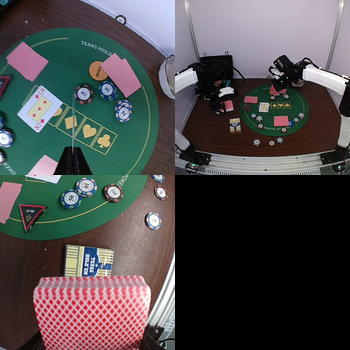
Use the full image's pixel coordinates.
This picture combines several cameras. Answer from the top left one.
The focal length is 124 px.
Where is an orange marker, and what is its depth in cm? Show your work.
Pixel: (97, 71)
Edge pixels: (93, 61), (101, 80)
Size in the image = sqrt((101 - 93)^2 + (80 - 61)^2) = 21 px
True size ≈ 5.0 cm
Depth = focal length * true size / size in the image = 124 * 5.0 / 21 = 29.5 cm
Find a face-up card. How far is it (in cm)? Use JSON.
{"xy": [40, 108], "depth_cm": 26.4}
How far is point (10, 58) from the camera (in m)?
0.284
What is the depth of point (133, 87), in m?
0.291
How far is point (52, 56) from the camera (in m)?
0.293
